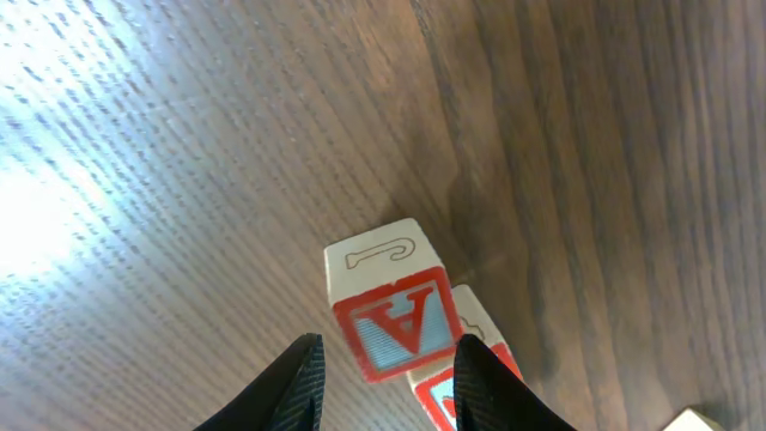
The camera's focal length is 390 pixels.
Would a 2 cm advance of the TCP along its approach vector fall short of the block @ (x=389, y=292)?
No

I want to point straight at the block @ (x=389, y=292). In my camera view, up or down?
Up

